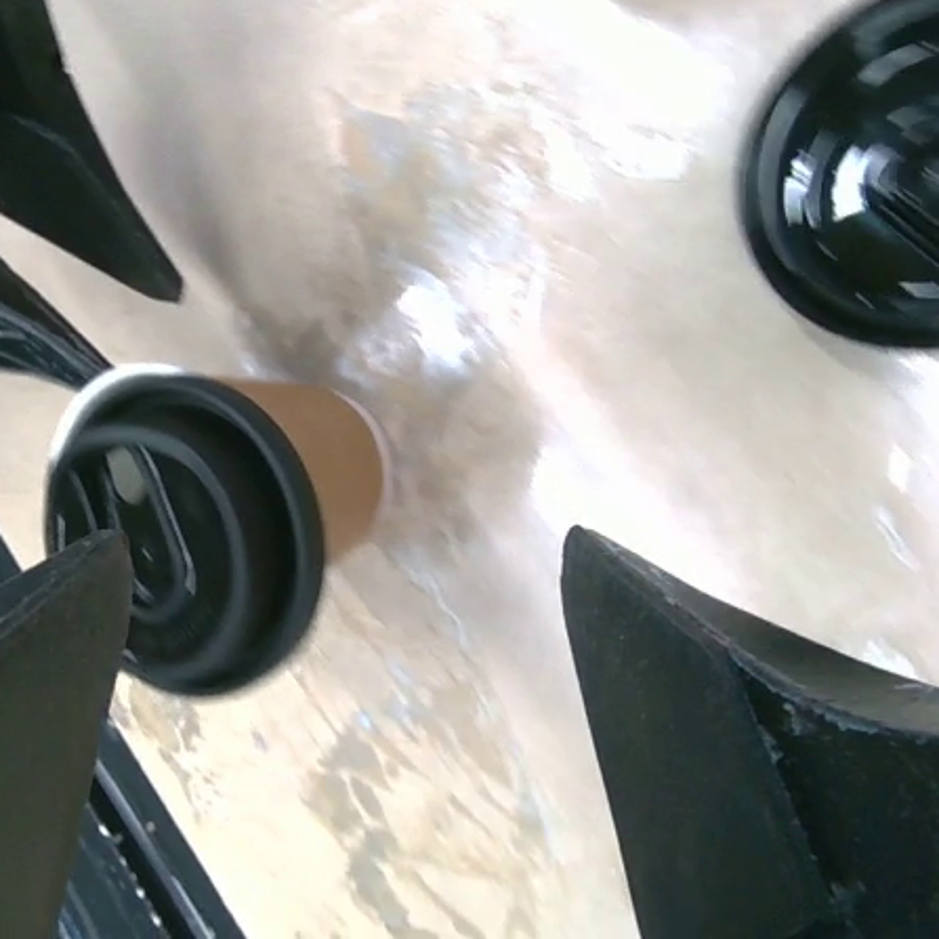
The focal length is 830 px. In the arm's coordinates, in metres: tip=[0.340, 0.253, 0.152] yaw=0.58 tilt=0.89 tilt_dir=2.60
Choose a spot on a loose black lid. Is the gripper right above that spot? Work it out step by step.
Loose black lid: pixel (891, 162)
Where the gripper would land: (548, 463)
Gap right in the image ≈ 0.091 m
Gap up in the image ≈ 0.085 m
Image right, in the arm's axes = (cos(yaw), sin(yaw)) = (cos(0.58), sin(0.58)) = (0.836, 0.548)
Image up, in the arm's axes = (-sin(yaw), cos(yaw)) = (-0.548, 0.836)
Move = gap right * image right + gap up * image up = 0.091 * (0.836, 0.548) + 0.085 * (-0.548, 0.836) = (0.029, 0.121) m
Goal = tip + move = (0.340, 0.253) + (0.029, 0.121) = (0.369, 0.374) m
Distance to move = sqrt(0.029^2 + 0.121^2) = 0.124 m
Lined up (within 0.02 m)? 0.124 >= 0.02, so no
